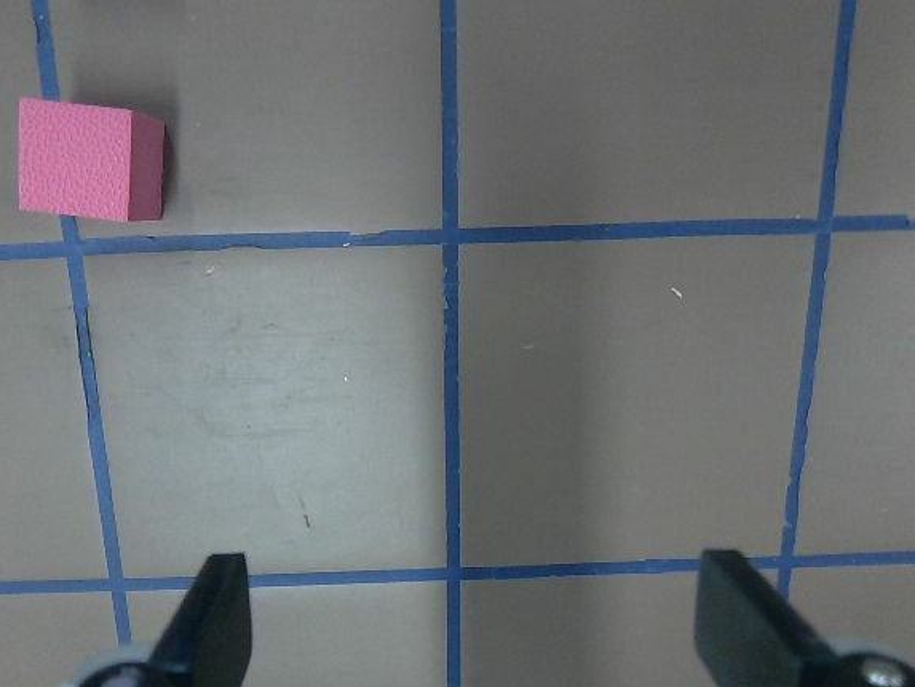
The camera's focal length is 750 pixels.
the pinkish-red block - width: 8.0 centimetres
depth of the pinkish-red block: 40.6 centimetres
